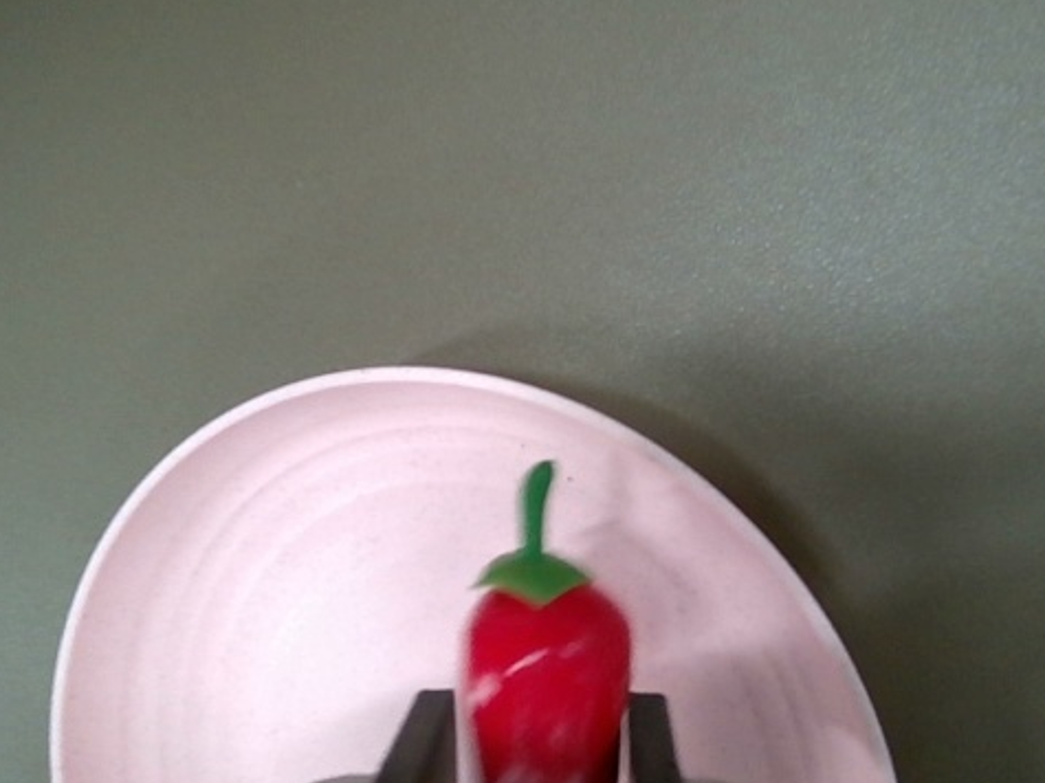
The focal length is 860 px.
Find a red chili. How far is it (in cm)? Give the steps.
Position in the image: (546, 663)
Endpoints: (465, 699), (625, 699)
Size in pixels = 625 - 465 = 160 px
True size: about 2.8 cm
Distance from the camera = focal length * true size / size in pixels = 860 * 2.8 / 160 = 15.1 cm
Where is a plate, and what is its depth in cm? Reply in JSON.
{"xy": [258, 610], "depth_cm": 21.0}
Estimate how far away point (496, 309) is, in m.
0.192
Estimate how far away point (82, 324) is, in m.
0.225
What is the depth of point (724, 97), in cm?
17.2
